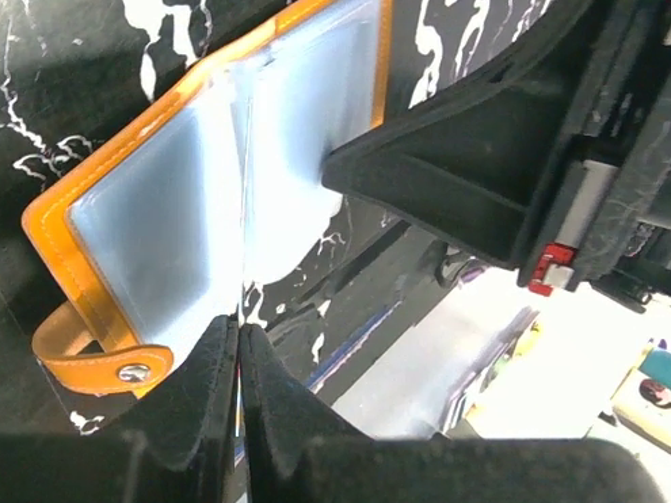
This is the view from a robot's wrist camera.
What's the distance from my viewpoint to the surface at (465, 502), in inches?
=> roughly 1.3 in
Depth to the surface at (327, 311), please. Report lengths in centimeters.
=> roughly 35.2 cm
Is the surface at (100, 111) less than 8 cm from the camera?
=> nope
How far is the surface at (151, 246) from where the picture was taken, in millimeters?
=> roughly 182 mm
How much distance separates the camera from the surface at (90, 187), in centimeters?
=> roughly 15.0 cm
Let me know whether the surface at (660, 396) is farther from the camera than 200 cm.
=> yep
